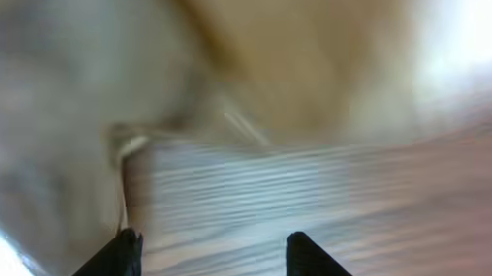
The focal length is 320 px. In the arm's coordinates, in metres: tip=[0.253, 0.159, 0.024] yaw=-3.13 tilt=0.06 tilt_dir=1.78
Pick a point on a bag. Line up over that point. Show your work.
Bag: pixel (20, 133)
Spot straight below the gripper: (220, 179)
Offset right in the picture ≈ -0.075 m
Offset up in the picture ≈ 0.019 m
Picture right, in the arm's axes = (cos(yaw), sin(yaw)) = (cos(-3.13), sin(-3.13)) = (-1.000, -0.012)
Picture up, in the arm's axes = (-sin(yaw), cos(yaw)) = (0.012, -1.000)
Move = offset right * picture right + offset up * picture up = -0.075 * (-1.000, -0.012) + 0.019 * (0.012, -1.000) = (0.075, -0.018) m
New position = tip + move = (0.253, 0.159) + (0.075, -0.018) = (0.328, 0.141) m
Length of the move = sqrt(0.075^2 + (-0.018)^2) = 0.077 m
Lined up before the move (within 0.02 m)? 0.077 >= 0.02, so no
